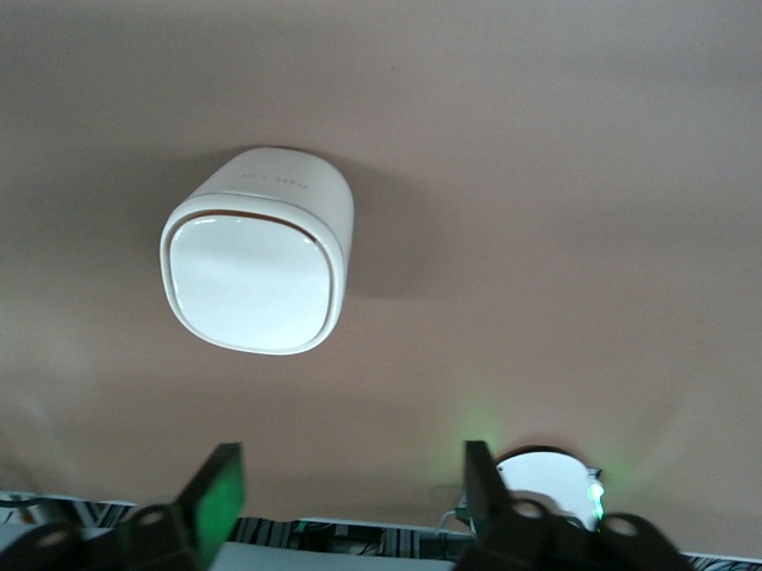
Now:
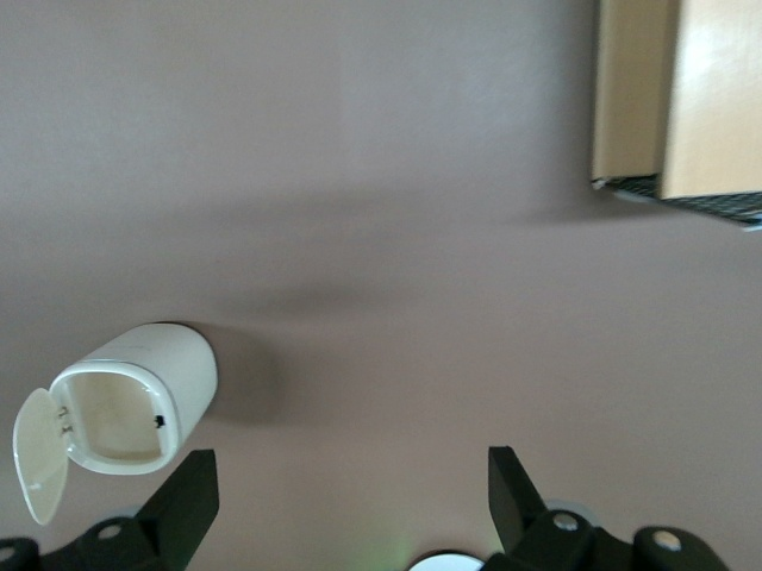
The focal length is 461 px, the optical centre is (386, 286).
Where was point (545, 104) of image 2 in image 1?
out of view
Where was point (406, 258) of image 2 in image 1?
[658, 112]
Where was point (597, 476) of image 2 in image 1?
[735, 396]
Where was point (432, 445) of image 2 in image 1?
[579, 345]
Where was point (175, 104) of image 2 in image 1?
out of view
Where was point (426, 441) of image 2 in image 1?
[574, 340]
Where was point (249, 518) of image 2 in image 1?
[338, 393]
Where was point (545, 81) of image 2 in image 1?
out of view
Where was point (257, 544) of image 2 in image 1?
[340, 419]
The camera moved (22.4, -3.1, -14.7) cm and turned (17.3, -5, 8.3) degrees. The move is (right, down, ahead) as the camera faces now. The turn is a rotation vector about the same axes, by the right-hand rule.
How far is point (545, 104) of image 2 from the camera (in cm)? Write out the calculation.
In image 1: out of view, so can't triangulate
Depth ≈ 48.1 cm
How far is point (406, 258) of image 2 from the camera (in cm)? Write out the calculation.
In image 1: (658, 112)
Lens distortion: small
Corrected for the turn = (658, 112) rotated by (-17.3, 5, -8.3) degrees = (673, 215)
Disparity in x = 673 − 406 = 267 px
Pixels from centre = 673 − 386 = 287 px
Depth = (focal length × move right − pixels from centre × move ahead) ÷ disparity = (461 × 22.4 − 287 × (-14.7)) ÷ 267 = (10326.4 − (-4218.9)) ÷ 267 = 14545.3 ÷ 267 = 54.5 cm
